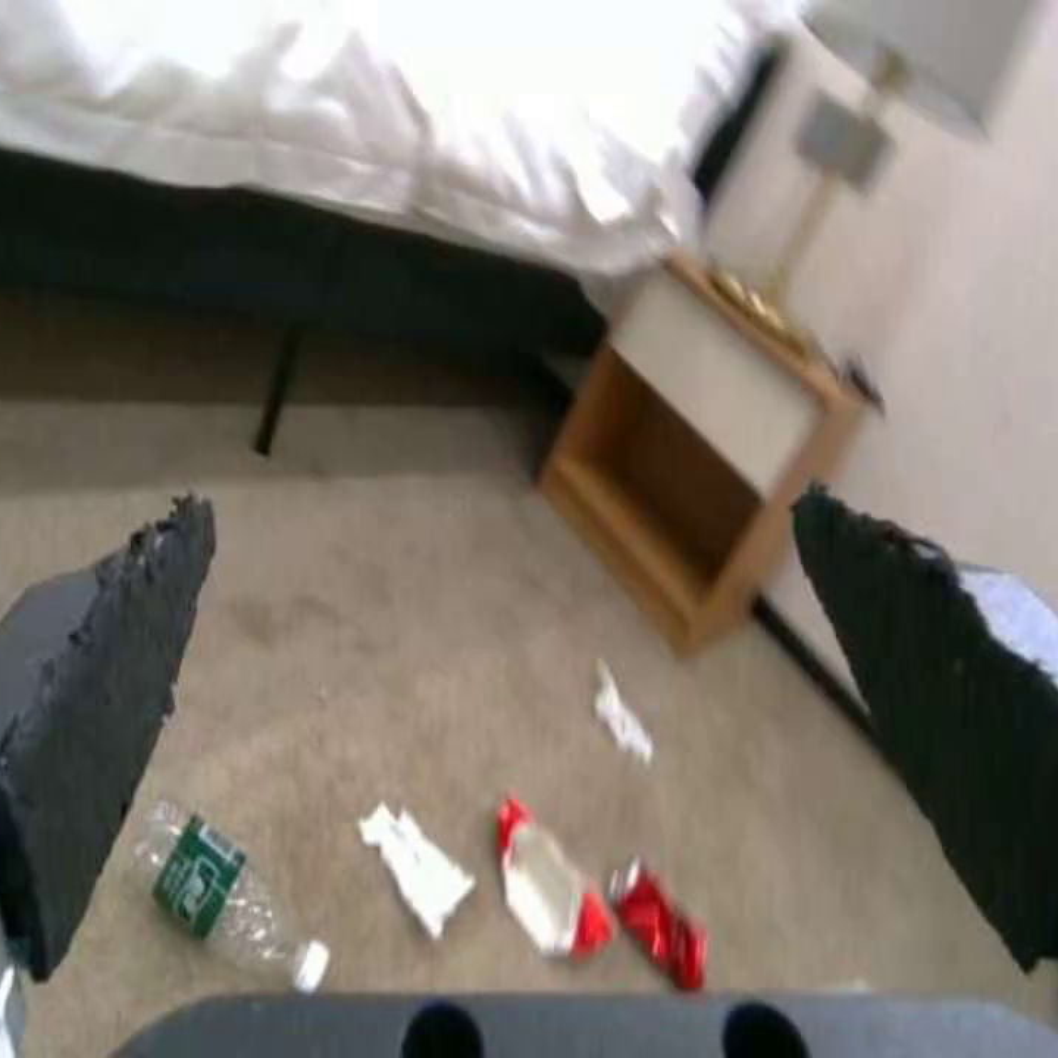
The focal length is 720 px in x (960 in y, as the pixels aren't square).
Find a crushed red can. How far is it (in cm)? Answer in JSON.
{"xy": [661, 925], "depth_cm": 80.0}
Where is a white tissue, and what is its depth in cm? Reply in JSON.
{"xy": [416, 869], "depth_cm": 72.0}
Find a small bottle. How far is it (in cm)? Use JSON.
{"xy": [215, 891], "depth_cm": 56.2}
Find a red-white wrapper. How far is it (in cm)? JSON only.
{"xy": [547, 891], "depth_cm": 75.6}
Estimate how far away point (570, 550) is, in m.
1.391
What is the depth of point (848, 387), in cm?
127.8
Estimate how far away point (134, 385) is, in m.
1.054
